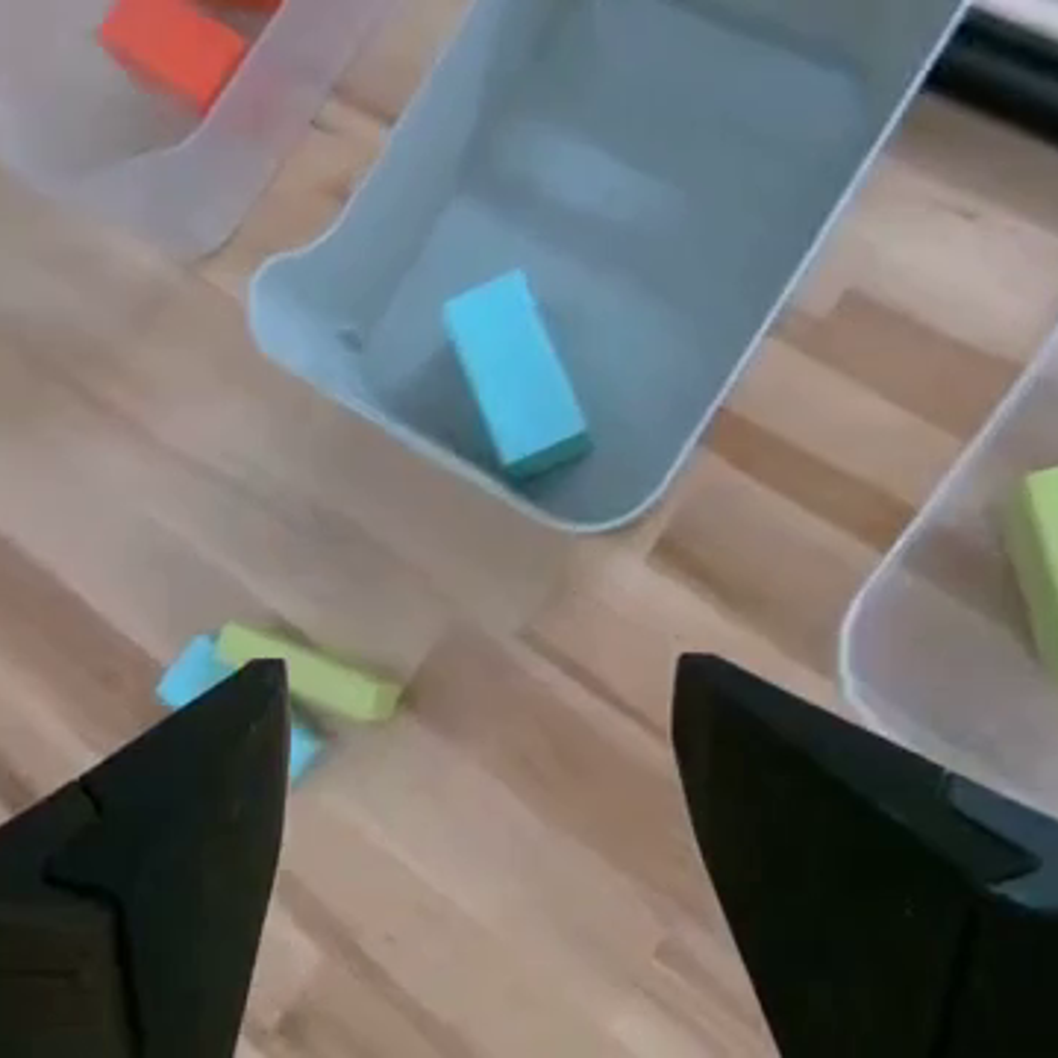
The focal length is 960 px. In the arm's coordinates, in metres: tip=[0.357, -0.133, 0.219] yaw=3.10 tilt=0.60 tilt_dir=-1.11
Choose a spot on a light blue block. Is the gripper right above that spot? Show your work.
Light blue block: pixel (509, 371)
Spot straight below the gripper: (647, 689)
Offset right in the picture ~ -0.038 m
Offset up in the picture ~ 0.103 m
Picture right, in the arm's axes = (cos(yaw), sin(yaw)) = (cos(3.10), sin(3.10)) = (-0.999, 0.042)
Picture up, in the arm's axes = (-sin(yaw), cos(yaw)) = (-0.042, -0.999)
Move = offset right * picture right + offset up * picture up = -0.038 * (-0.999, 0.042) + 0.103 * (-0.042, -0.999) = (0.034, -0.104) m
Goal = tip + move = (0.357, -0.133) + (0.034, -0.104) = (0.391, -0.237) m
Length of the move = sqrt(0.034**2 + (-0.104)**2) = 0.109 m
Lined up (within 0.02 m)? 0.109 >= 0.02, so no
